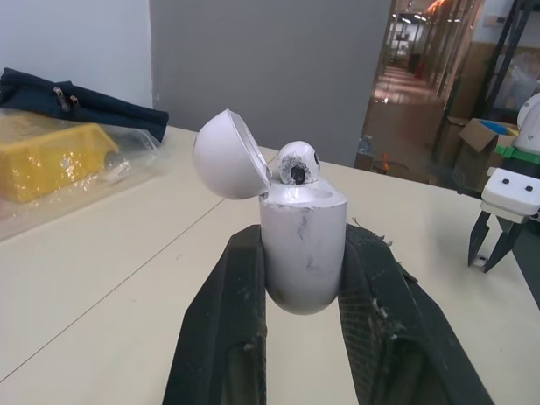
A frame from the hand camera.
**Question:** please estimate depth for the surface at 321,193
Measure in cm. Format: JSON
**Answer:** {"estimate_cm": 7.8}

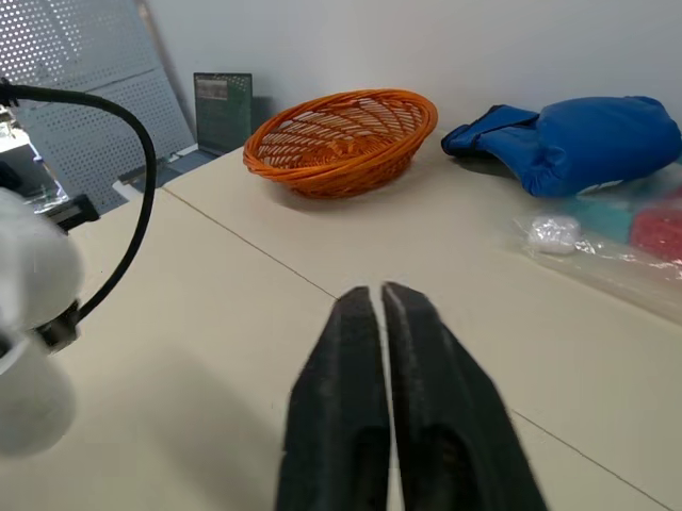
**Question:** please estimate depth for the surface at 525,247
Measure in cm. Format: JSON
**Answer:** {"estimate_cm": 45.0}

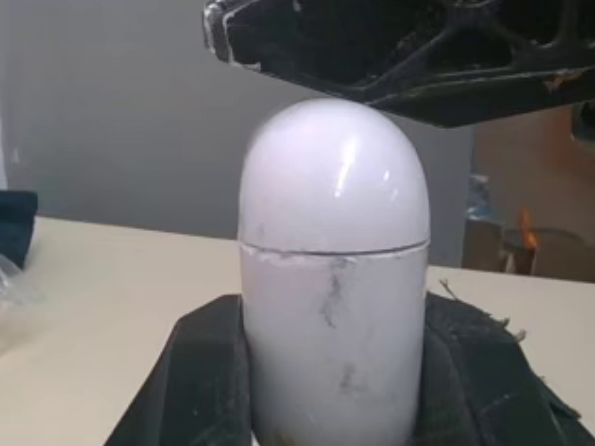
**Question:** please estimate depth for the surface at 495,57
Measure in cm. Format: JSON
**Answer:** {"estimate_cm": 10.0}

